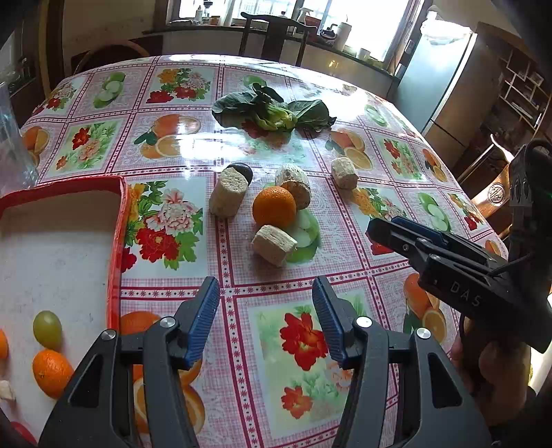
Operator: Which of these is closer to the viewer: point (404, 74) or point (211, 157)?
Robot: point (211, 157)
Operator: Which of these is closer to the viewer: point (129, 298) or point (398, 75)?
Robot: point (129, 298)
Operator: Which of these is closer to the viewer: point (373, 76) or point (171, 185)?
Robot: point (171, 185)
